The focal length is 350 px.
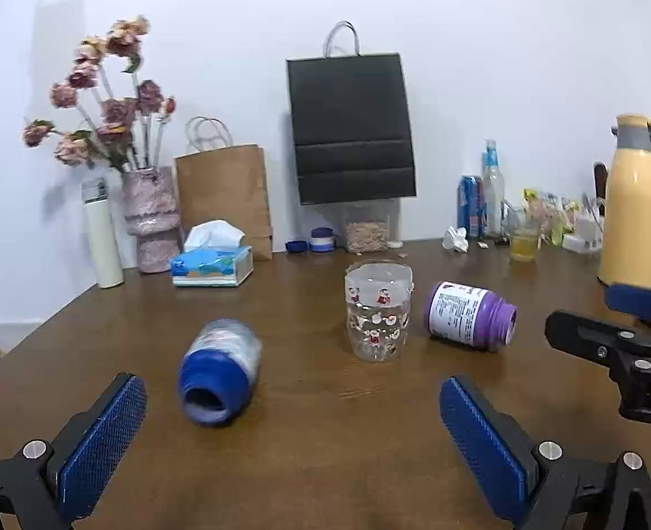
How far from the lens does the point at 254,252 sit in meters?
0.760

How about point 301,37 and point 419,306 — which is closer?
point 419,306

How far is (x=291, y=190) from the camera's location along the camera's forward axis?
2.660 ft

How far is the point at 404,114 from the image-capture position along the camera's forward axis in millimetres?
664

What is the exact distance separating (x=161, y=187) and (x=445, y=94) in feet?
2.371

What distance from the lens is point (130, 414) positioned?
8.9cm

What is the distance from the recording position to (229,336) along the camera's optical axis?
0.281 metres

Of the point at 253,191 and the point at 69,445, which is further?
the point at 253,191

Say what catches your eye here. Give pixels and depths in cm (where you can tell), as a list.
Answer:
- clear plastic cup (376, 312)
- round brown table (294, 509): 17.8 cm

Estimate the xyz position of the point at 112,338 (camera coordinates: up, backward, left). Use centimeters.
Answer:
(-10.0, -40.8, 29.0)

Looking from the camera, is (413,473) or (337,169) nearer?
(413,473)

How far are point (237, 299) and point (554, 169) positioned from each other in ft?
3.207

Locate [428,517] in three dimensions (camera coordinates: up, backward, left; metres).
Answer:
(-0.151, -0.164, -0.067)

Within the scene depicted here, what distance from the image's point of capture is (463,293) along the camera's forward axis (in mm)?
352

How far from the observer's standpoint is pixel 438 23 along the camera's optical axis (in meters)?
0.727

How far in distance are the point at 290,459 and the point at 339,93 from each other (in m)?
0.656

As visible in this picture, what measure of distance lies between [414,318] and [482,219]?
0.538 m

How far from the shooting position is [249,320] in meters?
0.462
